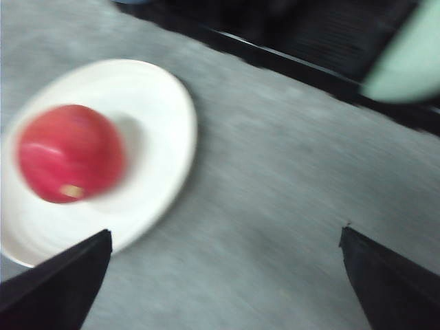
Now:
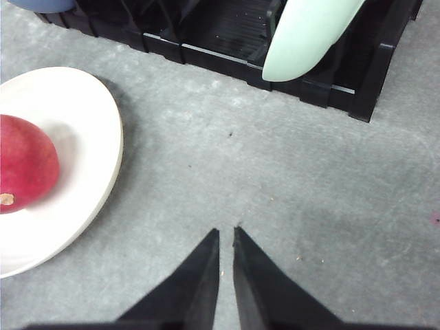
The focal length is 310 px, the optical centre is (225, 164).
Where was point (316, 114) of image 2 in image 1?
[409, 138]
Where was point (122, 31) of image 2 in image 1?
[199, 29]
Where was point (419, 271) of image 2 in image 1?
out of view
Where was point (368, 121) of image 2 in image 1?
out of view
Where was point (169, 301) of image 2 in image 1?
on the gripper
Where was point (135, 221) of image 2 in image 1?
[196, 226]
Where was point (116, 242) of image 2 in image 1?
[174, 246]
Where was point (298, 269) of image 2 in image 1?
hidden
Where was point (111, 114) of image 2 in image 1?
[181, 112]
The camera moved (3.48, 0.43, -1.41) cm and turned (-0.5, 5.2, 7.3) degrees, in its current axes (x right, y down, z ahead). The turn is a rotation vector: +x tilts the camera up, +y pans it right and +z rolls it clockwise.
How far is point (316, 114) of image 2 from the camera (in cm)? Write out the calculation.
Match in image 1: (409, 138)
Lens distortion: small
With the camera's turn undone = (409, 138) rotated by (0.5, -5.2, -7.3) degrees = (368, 116)
Disparity in x = 368 - 316 = 52 px
Pixels from centre = 368 - 225 = 143 px
Depth = (focal length * move right - pixels from centre * move ahead) / disparity = (310 * 3.48 - 143 * (-1.41)) / 52 = (1078.8 - (-201.63)) / 52 = 1280.43 / 52 = 24.6 cm
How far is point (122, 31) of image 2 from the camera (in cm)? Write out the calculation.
Match in image 1: (199, 29)
Lens distortion: small
With the camera's turn undone = (199, 29) rotated by (0.5, -5.2, -7.3) degrees = (153, 30)
Disparity in x = 153 - 122 = 31 px
Pixels from centre = 153 - 225 = -72 px
Depth = (focal length * move right - pixels from centre * move ahead) / disparity = (310 * 3.48 - (-72) * (-1.41)) / 31 = (1078.8 - 101.52) / 31 = 977.28 / 31 = 31.5 cm
